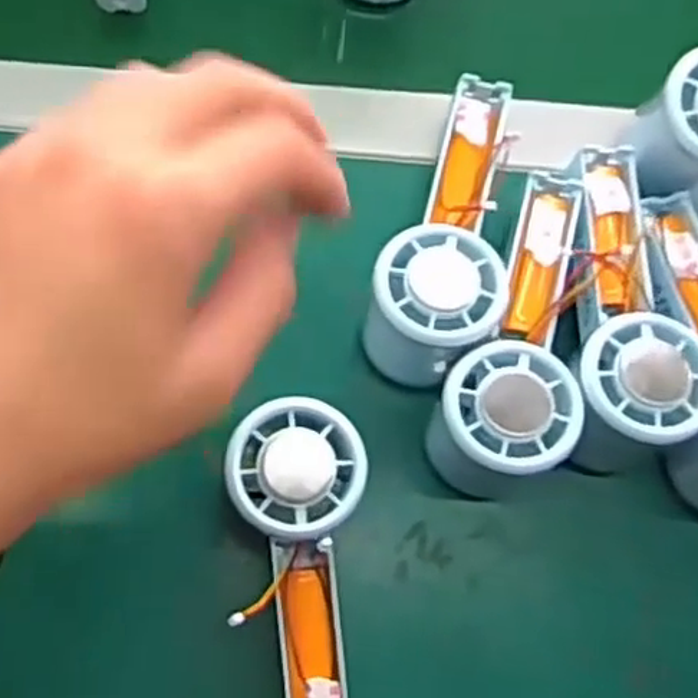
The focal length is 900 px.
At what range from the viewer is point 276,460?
0.366 meters

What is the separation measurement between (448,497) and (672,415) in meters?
0.104

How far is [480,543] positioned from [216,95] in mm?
270

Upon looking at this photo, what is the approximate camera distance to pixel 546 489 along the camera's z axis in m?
0.444

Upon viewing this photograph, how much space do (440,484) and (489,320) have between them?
3.36 inches

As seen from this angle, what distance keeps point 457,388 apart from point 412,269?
5.6 centimetres

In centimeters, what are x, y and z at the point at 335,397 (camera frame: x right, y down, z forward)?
(-0.7, 2.4, 43.9)

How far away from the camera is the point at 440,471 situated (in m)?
0.430

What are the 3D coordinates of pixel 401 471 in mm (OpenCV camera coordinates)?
(24, 59, 432)

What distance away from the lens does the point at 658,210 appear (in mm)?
459

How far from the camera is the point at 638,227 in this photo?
0.443 meters

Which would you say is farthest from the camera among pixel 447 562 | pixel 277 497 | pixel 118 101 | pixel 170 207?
pixel 447 562

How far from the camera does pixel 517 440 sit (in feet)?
1.252

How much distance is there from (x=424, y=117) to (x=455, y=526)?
20.7 centimetres

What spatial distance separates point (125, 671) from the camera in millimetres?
410

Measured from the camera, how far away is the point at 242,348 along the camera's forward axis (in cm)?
23.6

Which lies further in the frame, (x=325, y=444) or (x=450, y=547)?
(x=450, y=547)

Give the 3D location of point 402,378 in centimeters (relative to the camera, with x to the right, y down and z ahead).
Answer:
(2.4, 1.4, 43.0)

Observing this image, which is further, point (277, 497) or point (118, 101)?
point (277, 497)

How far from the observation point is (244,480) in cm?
36.7

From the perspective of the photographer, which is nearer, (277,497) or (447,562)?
(277,497)

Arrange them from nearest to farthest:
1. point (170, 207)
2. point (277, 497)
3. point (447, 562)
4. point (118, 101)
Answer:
point (170, 207) < point (118, 101) < point (277, 497) < point (447, 562)

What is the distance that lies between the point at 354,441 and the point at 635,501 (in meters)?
0.161
